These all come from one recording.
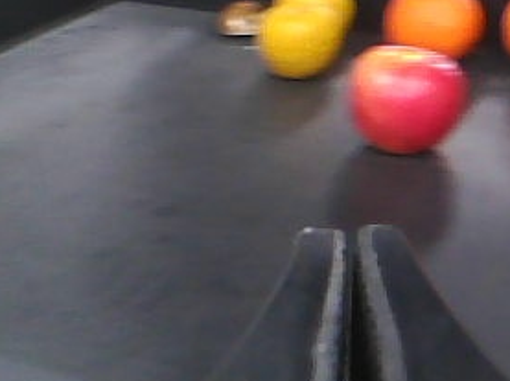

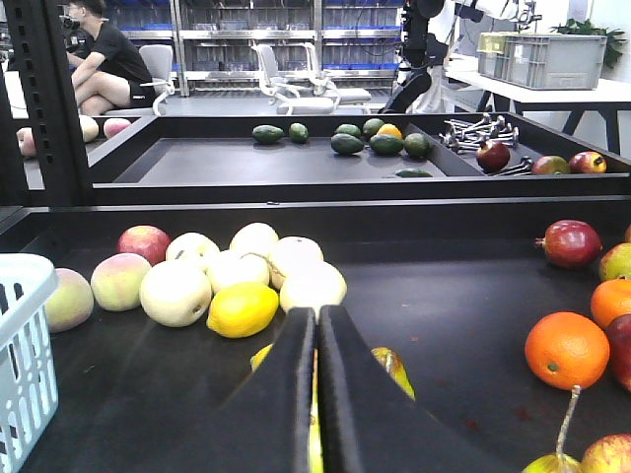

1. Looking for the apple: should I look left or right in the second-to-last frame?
right
